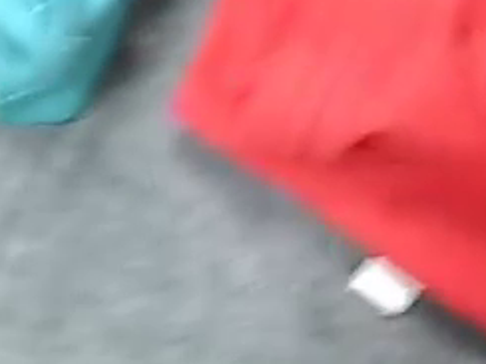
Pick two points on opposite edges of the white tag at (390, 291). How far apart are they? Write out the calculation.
Real span ≈ 1.8 cm
Edge pixels: (356, 267), (409, 305)
Span in pixels = √((409 − 356)² + (305 − 267)²) = 65 px
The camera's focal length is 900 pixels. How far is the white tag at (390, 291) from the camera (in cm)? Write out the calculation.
Distance from the camera = focal length × real span / span in pixels = 900 × 1.8 / 65 = 24.9 cm
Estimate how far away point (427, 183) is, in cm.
22.9
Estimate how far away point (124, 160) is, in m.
0.245
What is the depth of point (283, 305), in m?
0.246
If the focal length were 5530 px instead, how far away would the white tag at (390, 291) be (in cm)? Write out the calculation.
Distance from the camera = focal length × real span / span in pixels = 5530 × 1.8 / 65 = 153.1 cm
